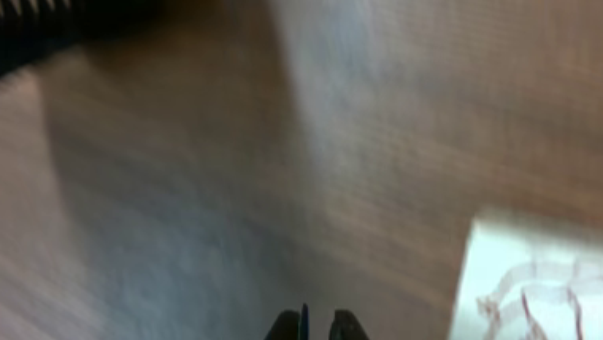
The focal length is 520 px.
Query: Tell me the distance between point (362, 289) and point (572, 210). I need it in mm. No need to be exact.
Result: About 60 millimeters.
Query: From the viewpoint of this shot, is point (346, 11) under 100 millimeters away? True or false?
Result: False.
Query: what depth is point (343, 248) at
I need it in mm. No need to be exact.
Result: About 152 millimeters.
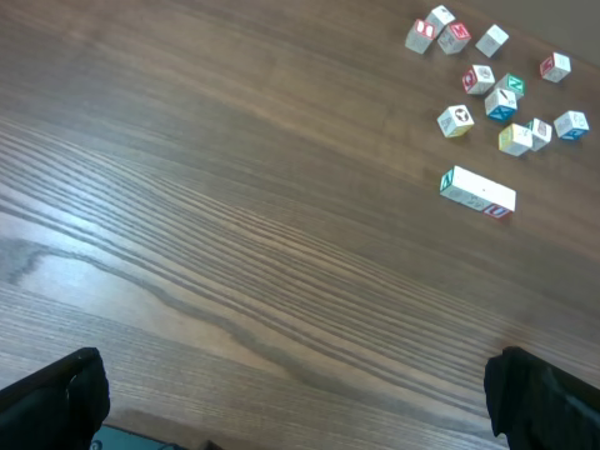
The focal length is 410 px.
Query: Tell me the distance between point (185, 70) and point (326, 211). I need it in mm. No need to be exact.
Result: About 243 millimeters.
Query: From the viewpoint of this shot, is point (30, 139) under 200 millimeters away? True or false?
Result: False.
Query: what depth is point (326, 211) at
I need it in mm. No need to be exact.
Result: About 467 millimeters.
